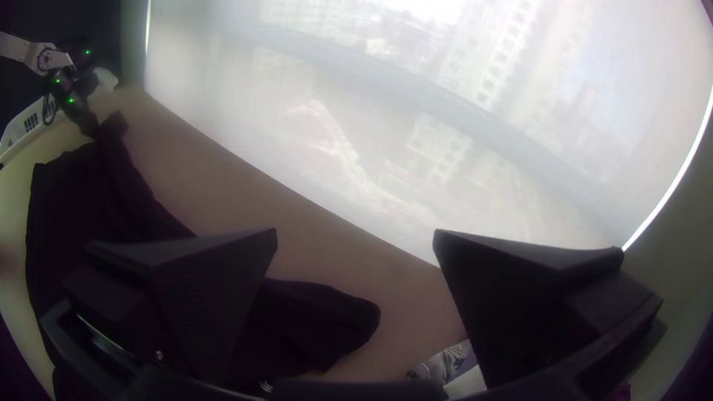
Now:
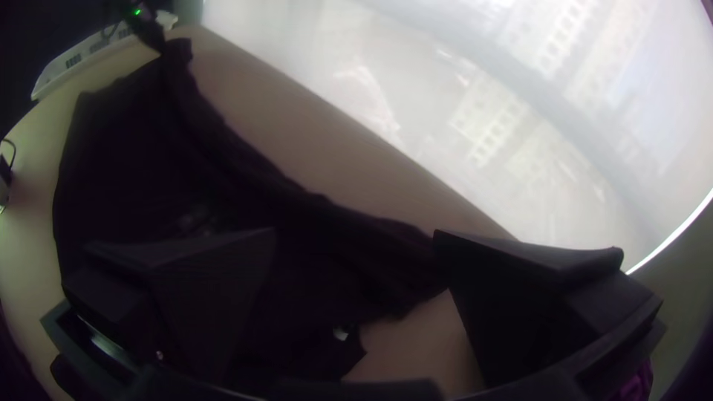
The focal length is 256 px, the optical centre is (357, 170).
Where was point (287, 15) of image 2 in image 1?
[218, 69]
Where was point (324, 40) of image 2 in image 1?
[252, 92]
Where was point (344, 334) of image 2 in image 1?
[266, 388]
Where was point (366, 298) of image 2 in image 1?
[282, 356]
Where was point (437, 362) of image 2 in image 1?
out of view
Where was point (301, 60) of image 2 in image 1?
[234, 113]
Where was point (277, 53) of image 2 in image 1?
[213, 107]
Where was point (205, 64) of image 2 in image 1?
[139, 132]
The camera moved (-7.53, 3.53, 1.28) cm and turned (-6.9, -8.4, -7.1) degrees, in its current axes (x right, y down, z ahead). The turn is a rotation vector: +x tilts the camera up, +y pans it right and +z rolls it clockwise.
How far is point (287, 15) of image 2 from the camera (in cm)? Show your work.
Match in image 1: (218, 69)
Lens distortion: too large to triangulate
Depth ≈ 68.0 cm
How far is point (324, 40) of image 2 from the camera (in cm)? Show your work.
Match in image 1: (252, 92)
Lens distortion: too large to triangulate
Depth ≈ 66.0 cm
